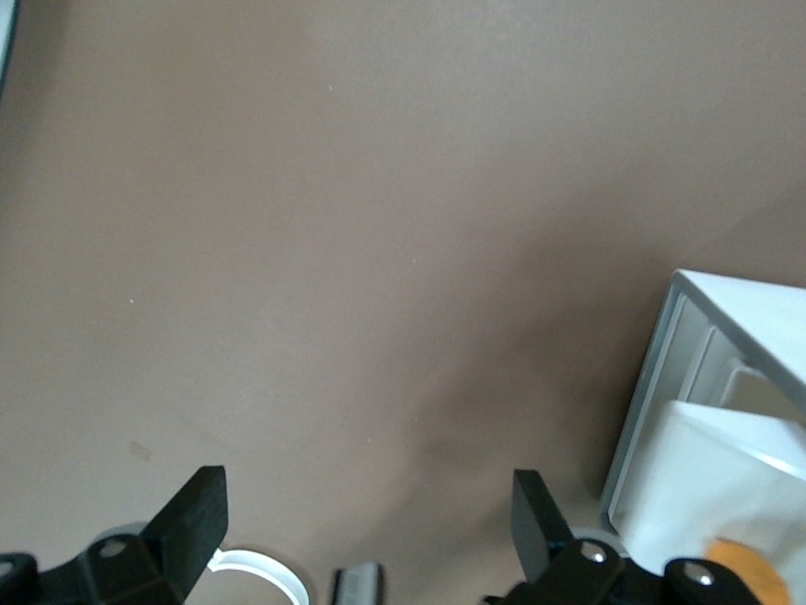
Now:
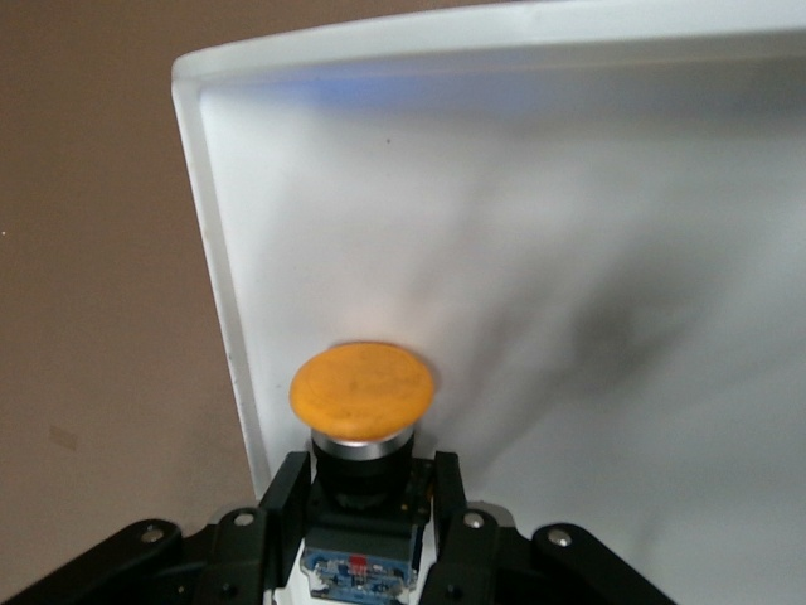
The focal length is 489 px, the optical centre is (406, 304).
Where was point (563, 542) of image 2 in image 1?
on the gripper
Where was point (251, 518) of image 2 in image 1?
on the gripper
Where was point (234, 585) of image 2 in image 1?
on the gripper
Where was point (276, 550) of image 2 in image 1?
on the gripper
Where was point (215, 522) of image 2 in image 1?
on the gripper
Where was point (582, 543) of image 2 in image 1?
on the gripper
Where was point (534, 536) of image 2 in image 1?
on the gripper
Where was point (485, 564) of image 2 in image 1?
on the gripper
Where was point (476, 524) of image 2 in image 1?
on the gripper
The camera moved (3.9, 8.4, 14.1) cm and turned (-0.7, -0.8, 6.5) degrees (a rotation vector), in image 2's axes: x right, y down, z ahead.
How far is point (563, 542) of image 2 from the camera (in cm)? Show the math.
Match in image 1: it moves with the camera, so can't triangulate
Estimated depth ≈ 10.5 cm
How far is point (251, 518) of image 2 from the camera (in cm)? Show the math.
Match in image 1: it moves with the camera, so can't triangulate
Estimated depth ≈ 11.6 cm
